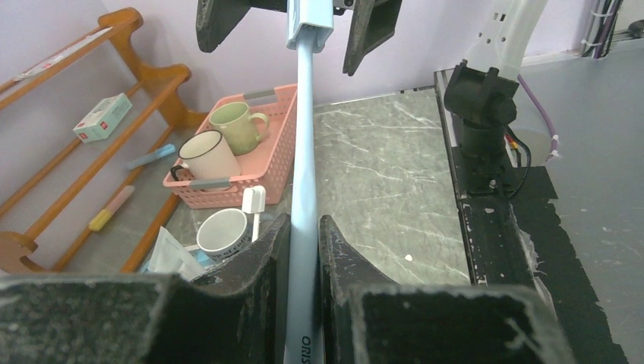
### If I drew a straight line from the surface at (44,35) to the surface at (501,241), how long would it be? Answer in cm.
85.6 cm.

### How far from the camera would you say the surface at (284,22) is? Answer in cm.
71.4 cm.

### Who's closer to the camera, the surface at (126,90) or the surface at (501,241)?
The surface at (501,241).

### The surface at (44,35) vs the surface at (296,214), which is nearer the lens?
The surface at (296,214).

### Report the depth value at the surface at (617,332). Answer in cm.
32.2 cm.

